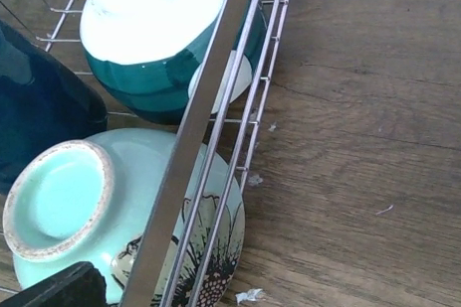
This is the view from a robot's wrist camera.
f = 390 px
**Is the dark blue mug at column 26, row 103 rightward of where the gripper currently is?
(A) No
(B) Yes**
A

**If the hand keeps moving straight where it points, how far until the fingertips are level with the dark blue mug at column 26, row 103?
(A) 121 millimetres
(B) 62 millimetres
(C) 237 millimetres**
A

